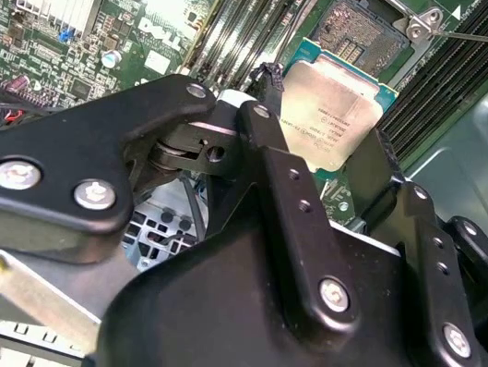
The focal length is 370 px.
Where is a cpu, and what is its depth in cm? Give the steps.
Location: (332, 113)
Opposite edges: (284, 87), (366, 136)
Size in the image = √((366 − 284)² + (136 − 87)²) = 96 px
Physical size ≈ 4.1 cm
Depth = focal length × physical size ÷ size in the image = 370 × 4.1 ÷ 96 = 15.8 cm
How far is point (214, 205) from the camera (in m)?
0.107
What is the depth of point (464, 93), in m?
0.230
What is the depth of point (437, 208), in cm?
22.8
